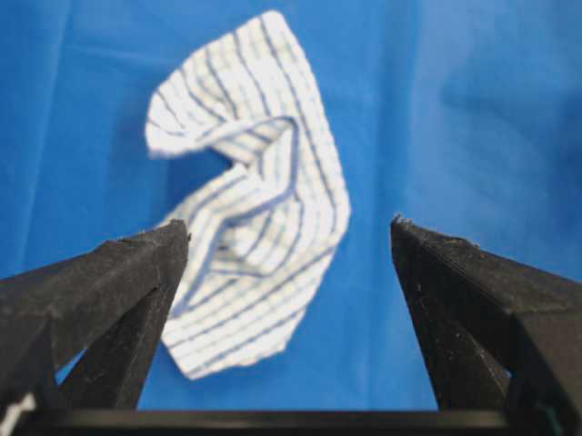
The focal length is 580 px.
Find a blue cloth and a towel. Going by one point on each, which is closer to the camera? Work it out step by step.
Blue cloth: at (473, 101), depth: about 53.2 cm
Towel: at (250, 204), depth: about 45.8 cm
Comparison: 45.8 < 53.2
Answer: towel
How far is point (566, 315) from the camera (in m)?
0.091
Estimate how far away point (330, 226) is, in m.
0.462
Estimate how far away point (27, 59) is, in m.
0.499
